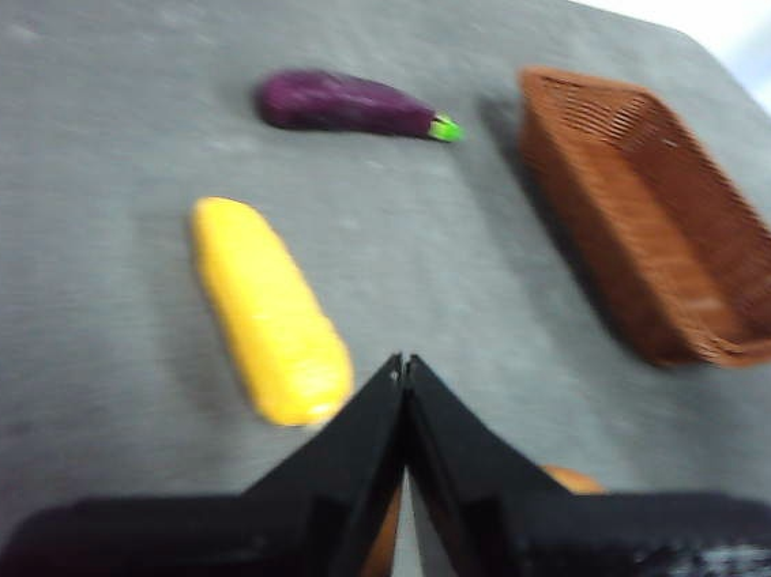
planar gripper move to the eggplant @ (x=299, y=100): left 7.1 centimeters and up 2.1 centimeters
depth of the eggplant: 42.0 centimeters
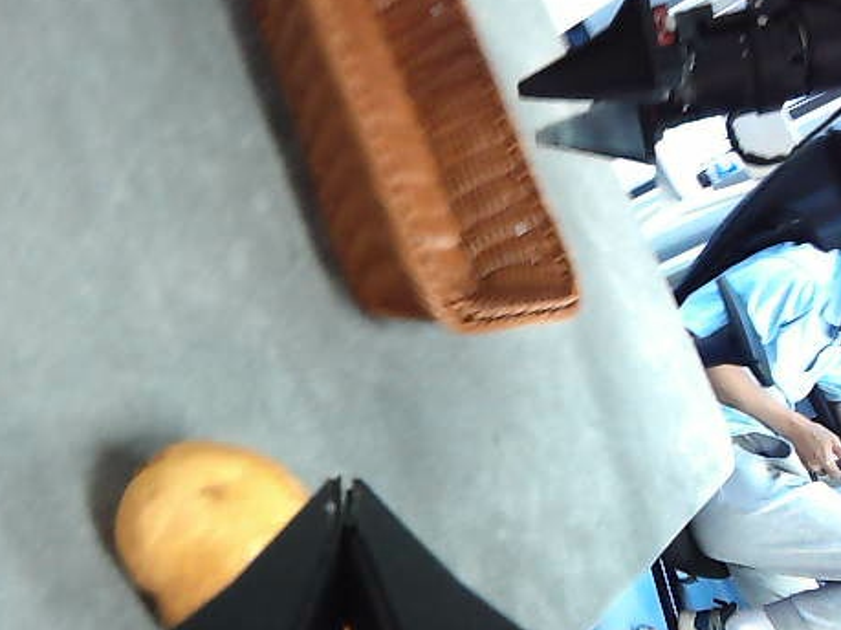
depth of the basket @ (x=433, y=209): 55.3 centimeters
